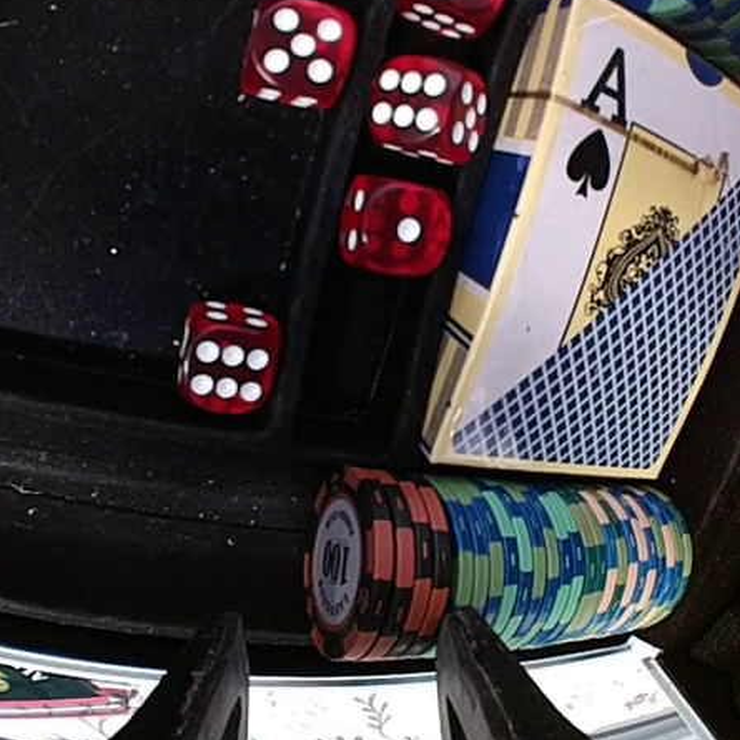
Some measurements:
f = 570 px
> If this image were rotated 180 degrees, which side of the ace-faced card at [627, 185] would the gripper be on, right or left?
right
> Which of left or right would make the claim 'the ace-faced card at [627, 185] isn't on the gripper's ___' a lie, judging by the camera view?
right
